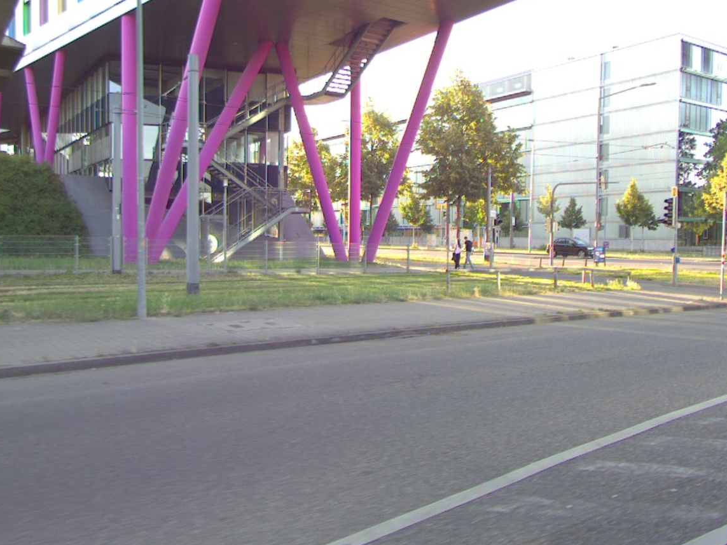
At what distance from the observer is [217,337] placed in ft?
32.2

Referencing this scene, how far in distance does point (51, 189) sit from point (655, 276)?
3151 cm

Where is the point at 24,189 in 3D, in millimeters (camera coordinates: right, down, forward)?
(-18824, -4385, 33026)

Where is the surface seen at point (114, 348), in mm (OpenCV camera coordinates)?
(-3548, 1032, 8618)

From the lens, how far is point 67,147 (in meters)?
44.4

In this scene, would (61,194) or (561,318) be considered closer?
(561,318)

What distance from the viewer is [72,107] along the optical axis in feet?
141

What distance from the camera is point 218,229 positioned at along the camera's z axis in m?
35.1

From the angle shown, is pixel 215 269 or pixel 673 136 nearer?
pixel 215 269

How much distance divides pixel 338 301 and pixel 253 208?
22.5m

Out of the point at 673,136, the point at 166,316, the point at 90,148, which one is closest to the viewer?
the point at 166,316

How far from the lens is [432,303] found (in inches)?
602

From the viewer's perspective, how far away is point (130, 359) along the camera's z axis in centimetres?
837

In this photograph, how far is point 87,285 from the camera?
18557mm

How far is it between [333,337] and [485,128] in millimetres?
35663

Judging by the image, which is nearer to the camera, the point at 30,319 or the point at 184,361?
the point at 184,361

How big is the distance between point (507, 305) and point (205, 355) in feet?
29.0

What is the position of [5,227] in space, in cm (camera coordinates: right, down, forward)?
(-1803, -212, 2986)

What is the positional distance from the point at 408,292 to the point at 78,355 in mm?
10199

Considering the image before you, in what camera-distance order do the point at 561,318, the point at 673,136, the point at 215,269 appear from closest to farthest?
the point at 561,318, the point at 215,269, the point at 673,136

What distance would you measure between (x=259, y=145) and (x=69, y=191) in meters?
14.1

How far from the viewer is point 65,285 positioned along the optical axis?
60.6 feet

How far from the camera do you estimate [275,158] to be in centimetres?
3726
